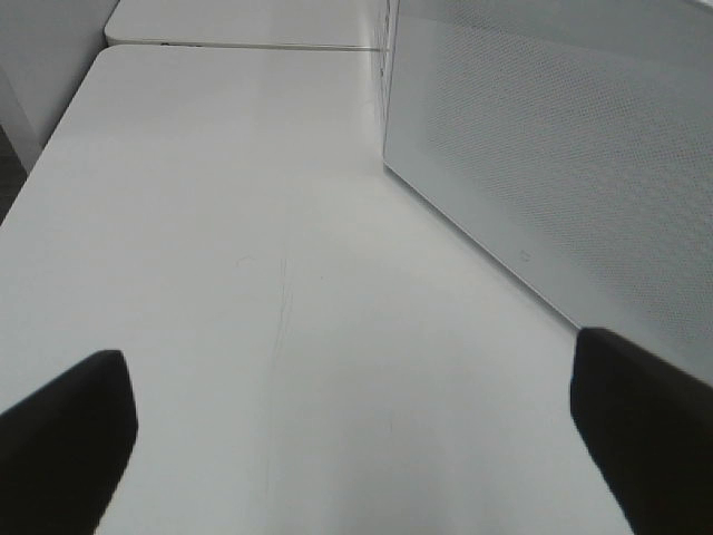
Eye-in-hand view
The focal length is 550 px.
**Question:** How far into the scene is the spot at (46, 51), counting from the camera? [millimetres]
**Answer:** 576 mm

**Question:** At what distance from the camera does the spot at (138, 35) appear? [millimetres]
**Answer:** 708 mm

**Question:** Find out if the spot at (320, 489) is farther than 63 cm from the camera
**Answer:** no

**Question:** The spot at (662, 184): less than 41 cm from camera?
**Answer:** yes

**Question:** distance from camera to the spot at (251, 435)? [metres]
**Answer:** 0.36 m

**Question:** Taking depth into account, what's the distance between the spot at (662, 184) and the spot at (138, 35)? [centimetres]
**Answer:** 64 cm

